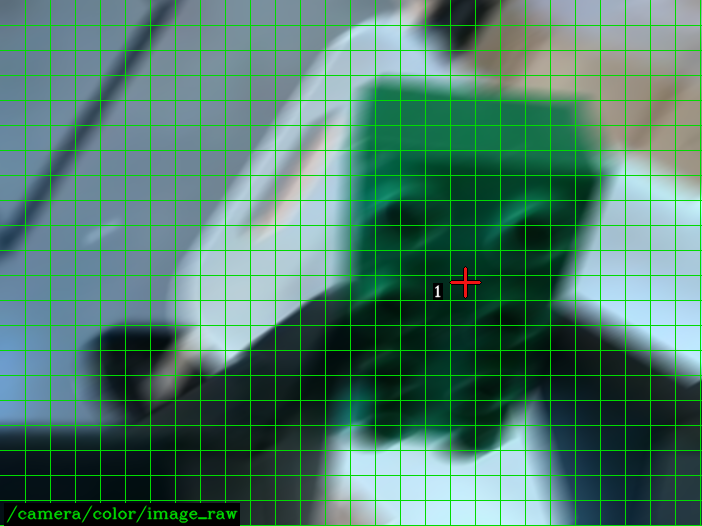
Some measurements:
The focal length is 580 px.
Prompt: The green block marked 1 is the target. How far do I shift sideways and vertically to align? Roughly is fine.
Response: 0 centimetres to the right, then 2 centimetres up

